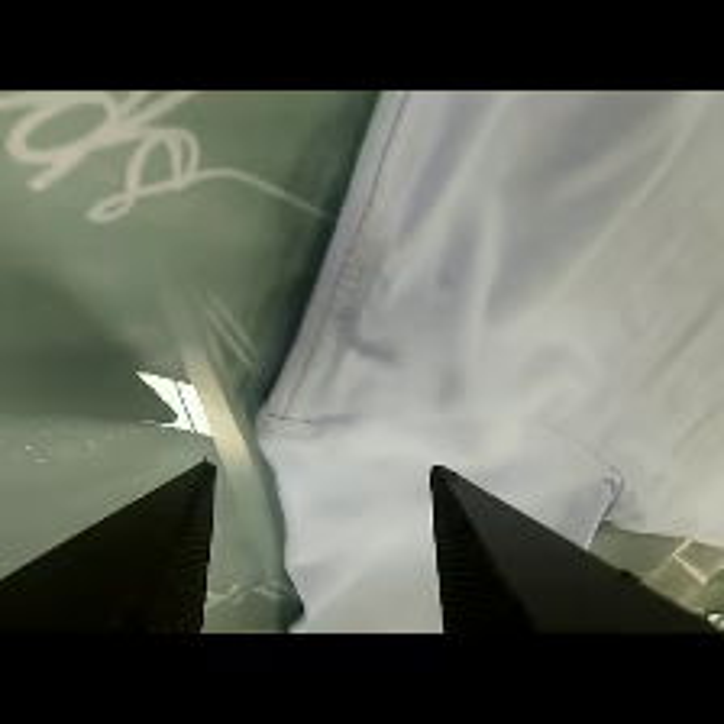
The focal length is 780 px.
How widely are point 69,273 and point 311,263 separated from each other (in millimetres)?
53

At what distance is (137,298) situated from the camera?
0.504 feet

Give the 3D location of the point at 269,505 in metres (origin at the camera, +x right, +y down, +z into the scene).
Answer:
(-0.019, 0.038, 0.222)

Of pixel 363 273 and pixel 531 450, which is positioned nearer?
pixel 363 273

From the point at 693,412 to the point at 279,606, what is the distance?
22.1 cm

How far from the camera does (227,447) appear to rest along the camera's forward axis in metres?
0.196

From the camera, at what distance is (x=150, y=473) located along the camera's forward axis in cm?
18.7

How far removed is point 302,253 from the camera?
169mm

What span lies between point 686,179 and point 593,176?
0.147 feet

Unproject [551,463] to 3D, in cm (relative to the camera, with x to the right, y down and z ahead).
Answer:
(8.5, 3.6, 31.1)

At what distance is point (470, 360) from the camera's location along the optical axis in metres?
0.231

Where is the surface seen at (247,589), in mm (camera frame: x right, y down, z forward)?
(-28, 68, 245)

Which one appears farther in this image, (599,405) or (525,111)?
(599,405)

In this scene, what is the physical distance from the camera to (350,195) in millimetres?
166

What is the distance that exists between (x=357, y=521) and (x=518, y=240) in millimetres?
106

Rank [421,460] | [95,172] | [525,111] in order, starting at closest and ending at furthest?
[95,172], [525,111], [421,460]

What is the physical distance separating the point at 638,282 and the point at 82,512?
0.611 feet

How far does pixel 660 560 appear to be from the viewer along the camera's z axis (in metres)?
0.509

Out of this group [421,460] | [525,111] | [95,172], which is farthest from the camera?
[421,460]

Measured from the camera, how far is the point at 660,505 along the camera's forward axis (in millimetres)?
431

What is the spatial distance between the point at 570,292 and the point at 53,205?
0.522ft

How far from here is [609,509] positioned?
1.264ft

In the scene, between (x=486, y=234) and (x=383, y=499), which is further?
(x=383, y=499)
